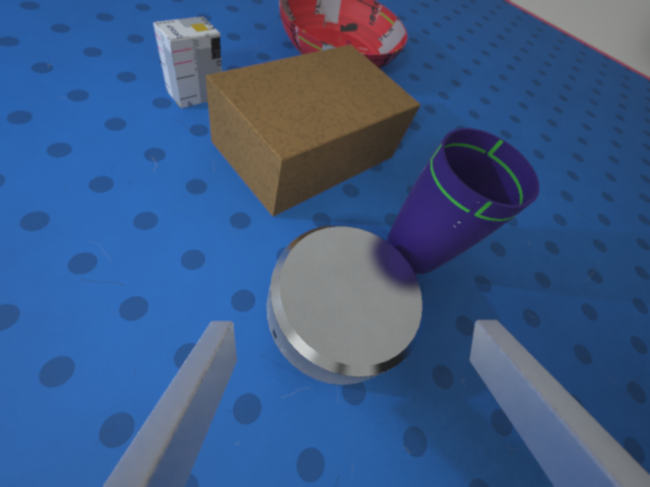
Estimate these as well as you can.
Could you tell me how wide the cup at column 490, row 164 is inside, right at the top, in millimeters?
Approximately 52 millimeters.
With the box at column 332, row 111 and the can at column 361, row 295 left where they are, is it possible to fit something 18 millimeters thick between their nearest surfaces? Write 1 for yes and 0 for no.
1
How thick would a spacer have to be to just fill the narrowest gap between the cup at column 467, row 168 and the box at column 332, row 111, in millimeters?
Approximately 48 millimeters.
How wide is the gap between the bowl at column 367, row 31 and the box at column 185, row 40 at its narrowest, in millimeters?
Approximately 81 millimeters.
